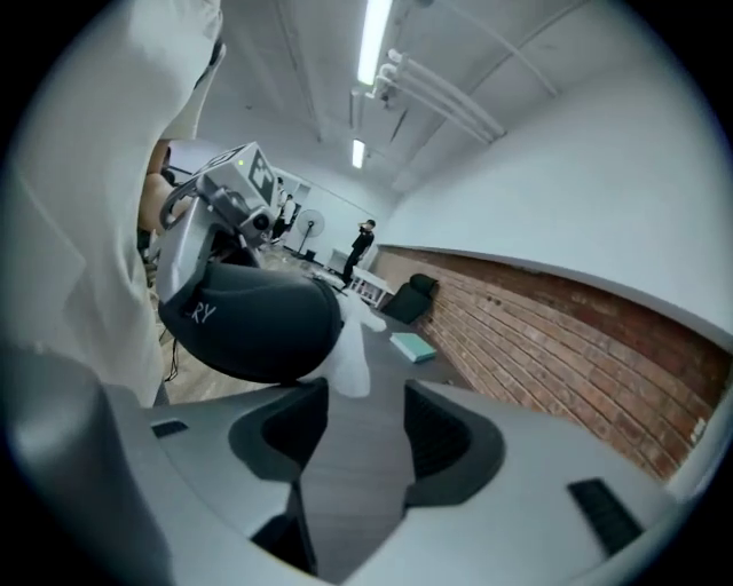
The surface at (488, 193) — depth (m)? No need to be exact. 1.1
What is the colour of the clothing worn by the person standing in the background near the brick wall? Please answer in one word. Black
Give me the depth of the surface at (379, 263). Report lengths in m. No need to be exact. 3.8
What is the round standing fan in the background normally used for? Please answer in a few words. Circulating air to cool a room
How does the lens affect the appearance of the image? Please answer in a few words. Strong fisheye distortion with dark corners
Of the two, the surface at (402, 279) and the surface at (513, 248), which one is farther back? surface at (402, 279)
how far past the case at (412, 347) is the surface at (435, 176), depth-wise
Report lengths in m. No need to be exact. 1.6
